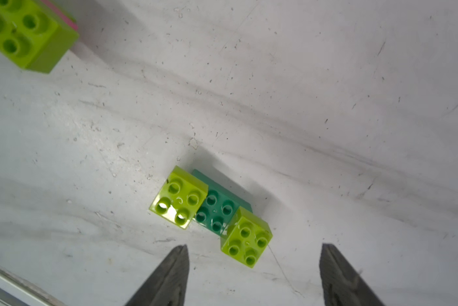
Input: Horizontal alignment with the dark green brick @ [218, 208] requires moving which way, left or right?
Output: Left
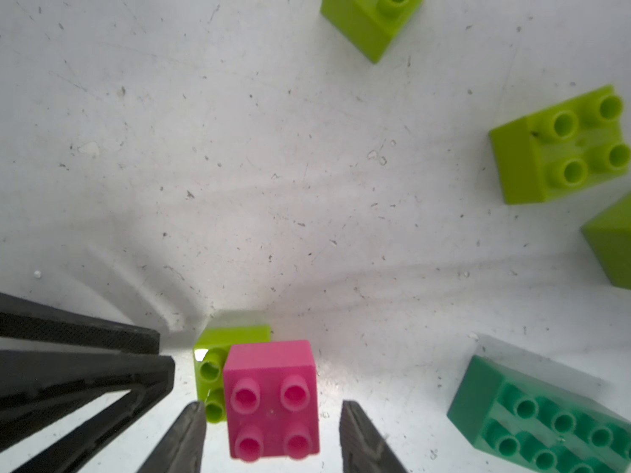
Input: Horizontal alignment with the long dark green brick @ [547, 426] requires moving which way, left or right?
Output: Right
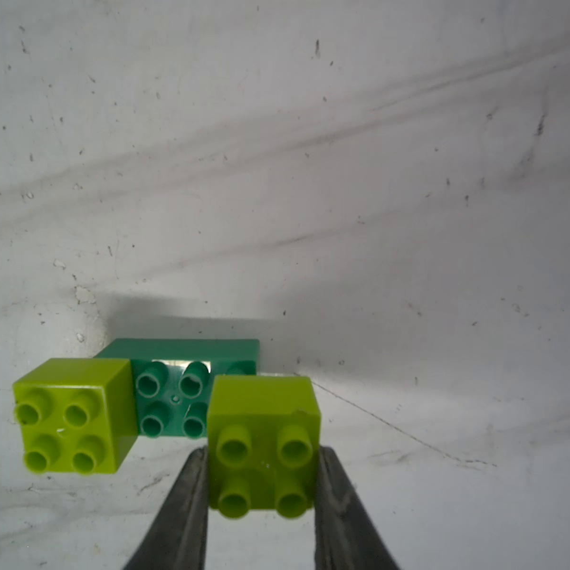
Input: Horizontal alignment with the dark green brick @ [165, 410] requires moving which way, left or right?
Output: Left
